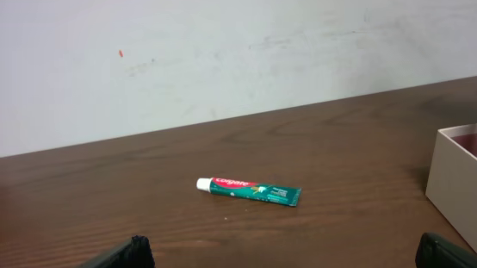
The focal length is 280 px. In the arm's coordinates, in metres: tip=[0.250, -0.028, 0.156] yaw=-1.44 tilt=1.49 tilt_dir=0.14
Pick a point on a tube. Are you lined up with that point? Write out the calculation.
Tube: at (278, 195)
Where the gripper would land if lowered vertically: below the picture
Error right in the picture ~ -0.017 m
Error up in the picture ~ 0.219 m
Picture right, in the arm's axes = (cos(yaw), sin(yaw)) = (cos(-1.44), sin(-1.44)) = (0.130, -0.991)
Picture up, in the arm's axes = (-sin(yaw), cos(yaw)) = (0.991, 0.130)
Move = error right * picture right + error up * picture up = -0.017 * (0.130, -0.991) + 0.219 * (0.991, 0.130) = (0.215, 0.045) m
Target = tip + move = (0.250, -0.028) + (0.215, 0.045) = (0.465, 0.017) m
Distance to move = sqrt(0.215**2 + 0.045**2) = 0.220 m
Lined up (within 0.02 m)? 0.220 >= 0.02, so no
